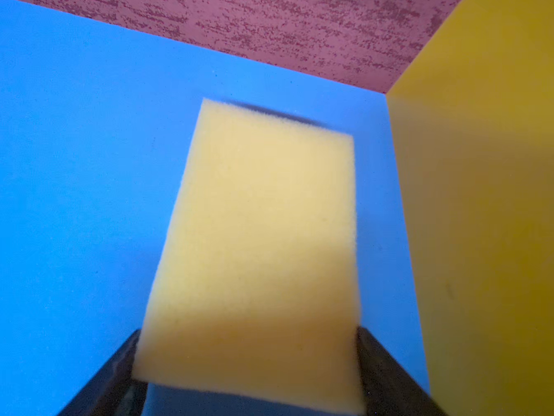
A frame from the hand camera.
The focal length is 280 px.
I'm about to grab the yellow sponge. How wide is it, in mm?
66
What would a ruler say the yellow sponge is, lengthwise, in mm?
96
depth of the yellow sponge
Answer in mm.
99
